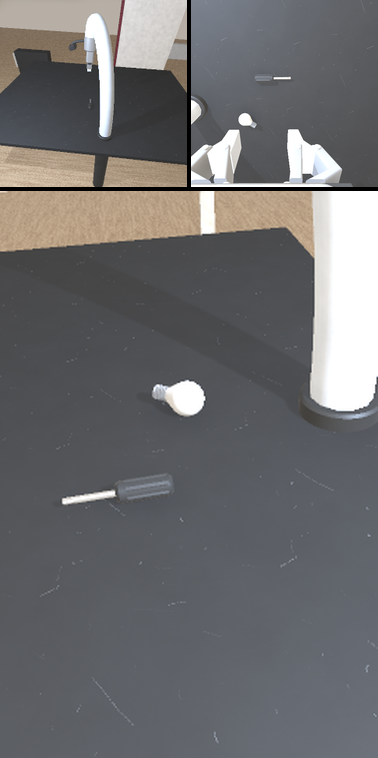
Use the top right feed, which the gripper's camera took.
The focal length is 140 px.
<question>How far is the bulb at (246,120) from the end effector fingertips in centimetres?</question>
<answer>about 29.5 centimeters</answer>
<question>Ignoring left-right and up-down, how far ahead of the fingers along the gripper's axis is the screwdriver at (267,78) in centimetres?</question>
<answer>about 26.3 centimeters</answer>
